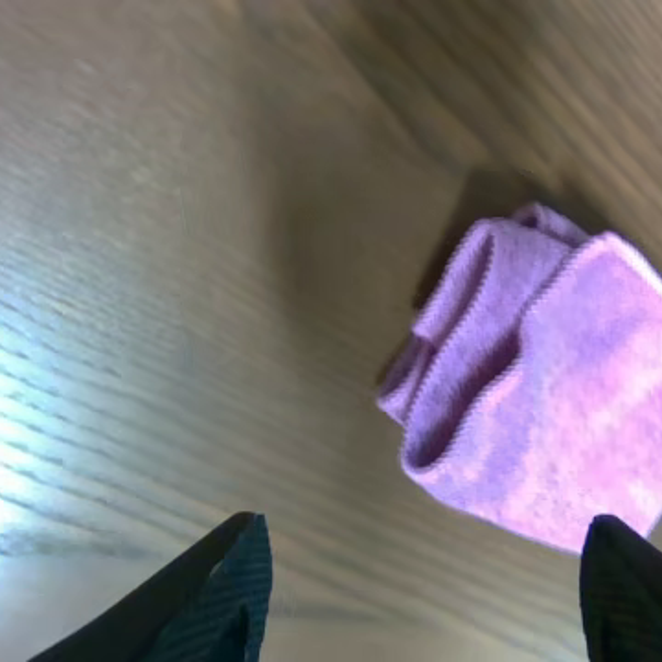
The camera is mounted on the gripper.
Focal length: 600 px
left/right shift for the cloth at pixel column 559, row 383 - 5.7 centimeters right
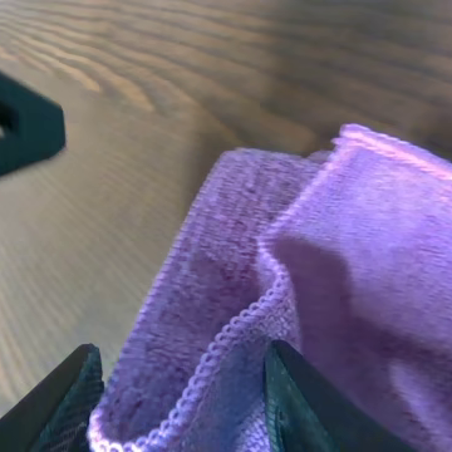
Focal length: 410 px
left/right shift for the cloth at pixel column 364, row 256 - 5.5 centimeters right
